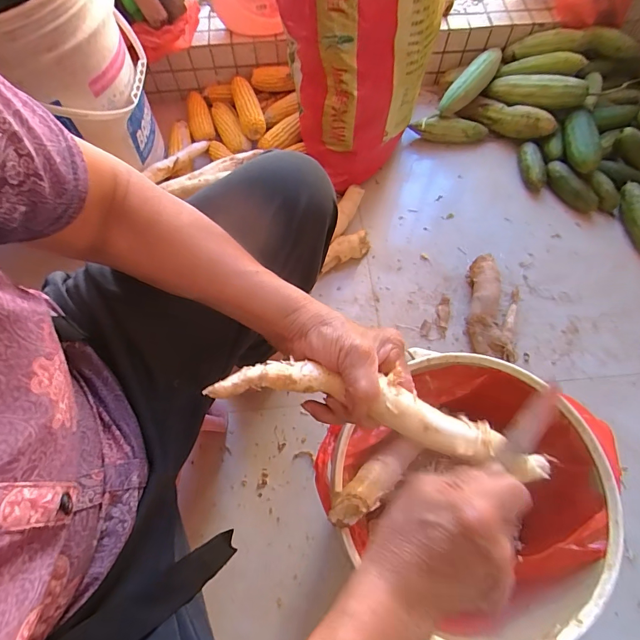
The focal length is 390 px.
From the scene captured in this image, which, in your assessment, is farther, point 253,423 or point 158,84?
point 158,84

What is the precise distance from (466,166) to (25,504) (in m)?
1.01

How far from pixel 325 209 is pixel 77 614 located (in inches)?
14.63

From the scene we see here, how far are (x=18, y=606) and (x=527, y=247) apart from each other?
0.94 m

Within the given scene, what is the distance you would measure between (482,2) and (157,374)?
3.933ft

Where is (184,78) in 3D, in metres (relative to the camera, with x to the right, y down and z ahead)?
(-0.317, -0.565, 0.907)

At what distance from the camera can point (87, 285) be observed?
36.3cm

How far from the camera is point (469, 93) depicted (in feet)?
3.12

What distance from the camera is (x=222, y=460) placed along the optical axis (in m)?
0.66

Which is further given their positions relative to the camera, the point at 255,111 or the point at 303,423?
the point at 255,111

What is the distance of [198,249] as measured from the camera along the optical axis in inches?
11.96

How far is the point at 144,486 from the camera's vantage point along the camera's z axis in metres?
0.33

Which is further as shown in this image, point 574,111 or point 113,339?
point 574,111

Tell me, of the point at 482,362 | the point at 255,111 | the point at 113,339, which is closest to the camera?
the point at 113,339

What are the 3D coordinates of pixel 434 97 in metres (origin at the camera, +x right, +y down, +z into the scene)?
(0.309, -0.603, 1.049)

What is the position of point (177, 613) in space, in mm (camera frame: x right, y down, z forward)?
(-119, 245, 325)

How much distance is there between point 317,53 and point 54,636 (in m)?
0.80

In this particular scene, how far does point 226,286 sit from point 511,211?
79.1cm

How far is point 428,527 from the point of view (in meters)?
0.24

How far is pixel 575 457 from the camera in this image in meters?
0.41

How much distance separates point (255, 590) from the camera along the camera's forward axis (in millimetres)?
583

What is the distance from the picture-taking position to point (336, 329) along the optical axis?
0.981 ft

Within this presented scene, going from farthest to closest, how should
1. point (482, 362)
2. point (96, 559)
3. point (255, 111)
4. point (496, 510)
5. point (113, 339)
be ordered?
point (255, 111) > point (482, 362) > point (113, 339) > point (96, 559) > point (496, 510)
